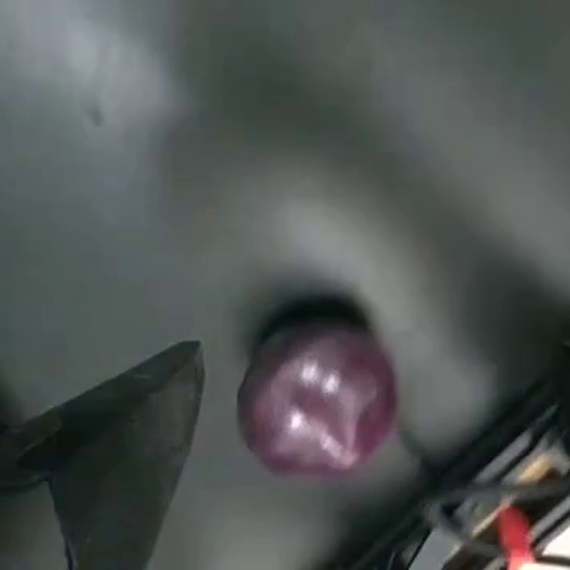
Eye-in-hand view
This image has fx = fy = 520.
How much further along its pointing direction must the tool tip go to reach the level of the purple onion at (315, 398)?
Estimated 2.9 in.
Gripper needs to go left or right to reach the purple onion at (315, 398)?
Pretty sure it's left.
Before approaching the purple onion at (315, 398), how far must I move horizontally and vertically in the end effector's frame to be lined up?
Move the gripper 0.8 in to the left and 2.2 in down.
